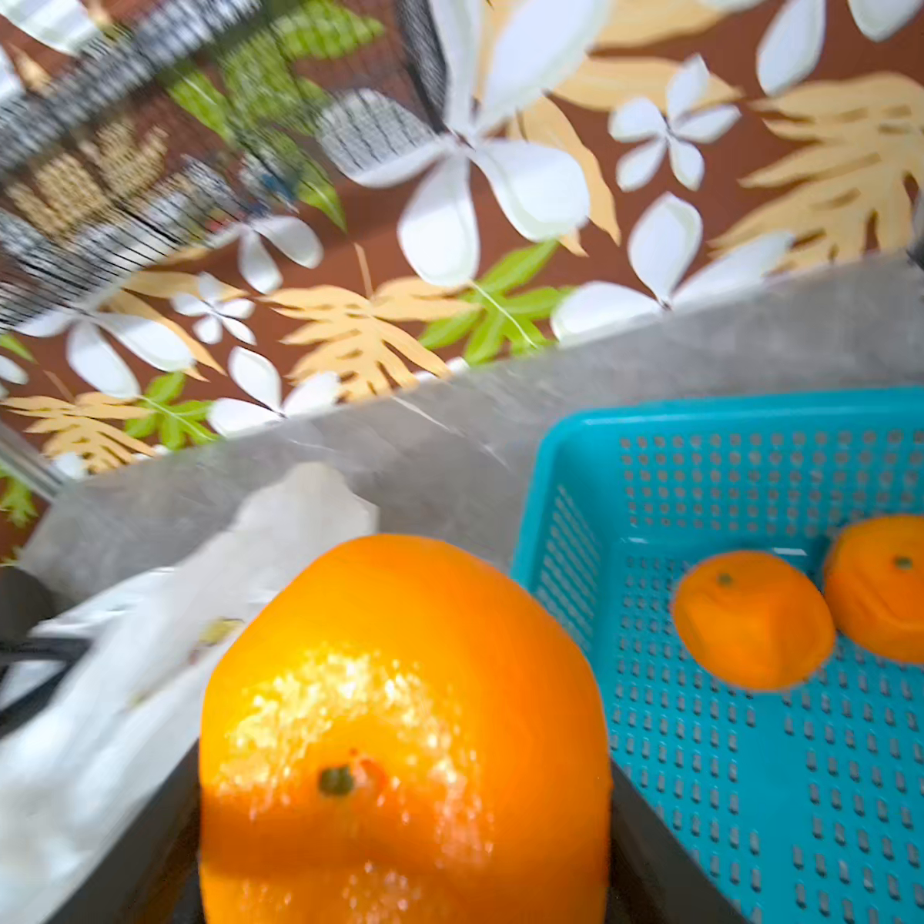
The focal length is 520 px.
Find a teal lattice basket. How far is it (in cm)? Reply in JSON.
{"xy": [891, 794], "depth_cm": 26.4}
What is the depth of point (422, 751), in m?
0.065
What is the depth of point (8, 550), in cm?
84.1
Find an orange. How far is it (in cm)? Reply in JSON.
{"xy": [408, 758], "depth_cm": 6.5}
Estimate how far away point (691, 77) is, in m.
0.418
